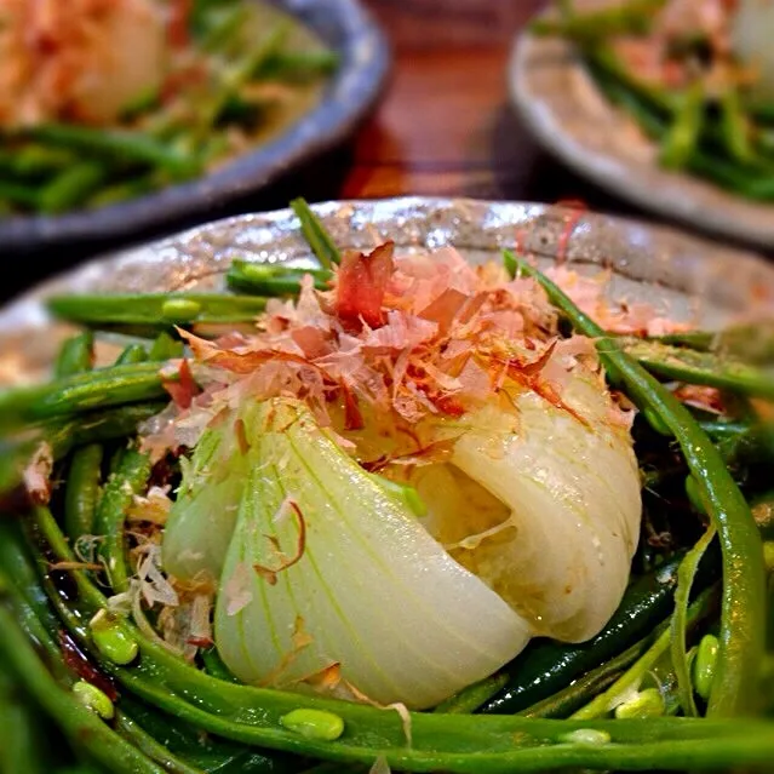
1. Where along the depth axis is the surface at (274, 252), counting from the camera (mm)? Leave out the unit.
322
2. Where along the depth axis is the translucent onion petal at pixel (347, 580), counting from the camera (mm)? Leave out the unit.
233
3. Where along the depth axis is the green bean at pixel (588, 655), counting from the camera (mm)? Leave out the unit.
248
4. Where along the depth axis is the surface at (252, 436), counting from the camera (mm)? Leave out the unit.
245
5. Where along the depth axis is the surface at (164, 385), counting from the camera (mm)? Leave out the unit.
276
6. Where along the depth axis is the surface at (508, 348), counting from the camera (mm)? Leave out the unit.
258
